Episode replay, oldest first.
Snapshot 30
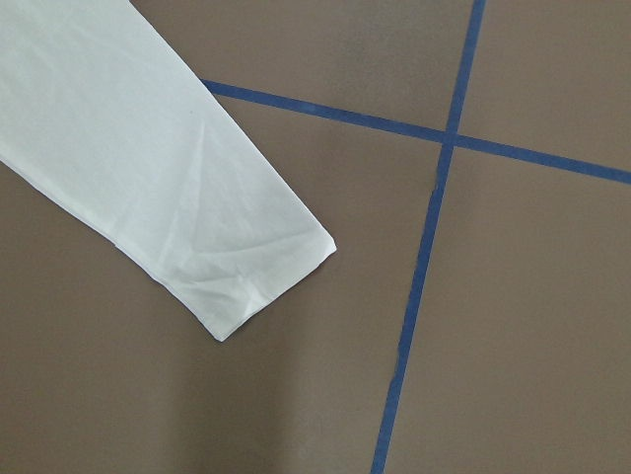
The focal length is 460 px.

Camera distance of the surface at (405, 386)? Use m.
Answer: 0.369 m
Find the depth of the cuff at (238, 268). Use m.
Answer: 0.375 m
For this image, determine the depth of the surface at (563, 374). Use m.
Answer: 0.366 m
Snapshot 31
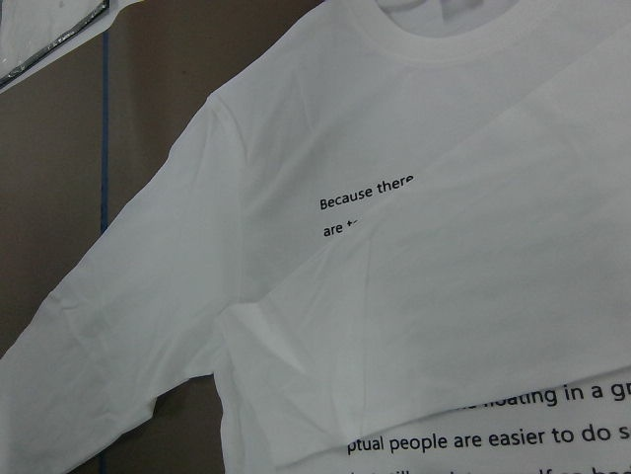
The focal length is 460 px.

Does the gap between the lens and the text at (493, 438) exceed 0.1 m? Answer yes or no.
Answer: yes
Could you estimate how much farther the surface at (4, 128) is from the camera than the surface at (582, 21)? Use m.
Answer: 0.322 m
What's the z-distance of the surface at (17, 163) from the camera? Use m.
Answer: 0.597 m
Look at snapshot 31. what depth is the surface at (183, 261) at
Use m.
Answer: 0.430 m
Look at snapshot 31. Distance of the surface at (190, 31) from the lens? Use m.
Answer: 0.492 m
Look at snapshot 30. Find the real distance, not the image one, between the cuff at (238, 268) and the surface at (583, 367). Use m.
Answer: 0.290 m
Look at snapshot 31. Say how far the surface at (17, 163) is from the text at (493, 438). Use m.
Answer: 0.632 m
